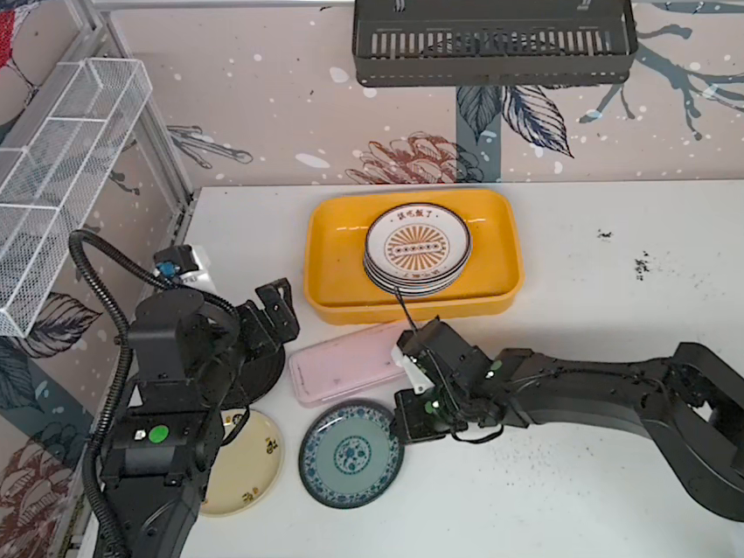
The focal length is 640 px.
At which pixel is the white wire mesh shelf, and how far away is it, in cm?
(0, 277), 71.4 cm
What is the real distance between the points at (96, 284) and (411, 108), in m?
0.72
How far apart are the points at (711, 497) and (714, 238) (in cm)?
71.1
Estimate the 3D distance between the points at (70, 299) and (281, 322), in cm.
45.5
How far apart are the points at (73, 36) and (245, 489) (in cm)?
70.7
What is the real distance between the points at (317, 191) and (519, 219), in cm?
39.5
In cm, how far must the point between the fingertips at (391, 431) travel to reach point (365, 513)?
11.2
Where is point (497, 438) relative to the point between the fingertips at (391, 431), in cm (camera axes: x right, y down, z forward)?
14.2, -2.4, -11.2
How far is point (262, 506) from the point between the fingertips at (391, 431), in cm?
19.3
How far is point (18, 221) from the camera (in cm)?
76.5
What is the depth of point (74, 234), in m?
0.54
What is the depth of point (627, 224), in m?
1.17
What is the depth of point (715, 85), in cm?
110.5
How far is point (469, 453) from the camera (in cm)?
89.2
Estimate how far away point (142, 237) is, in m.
1.17
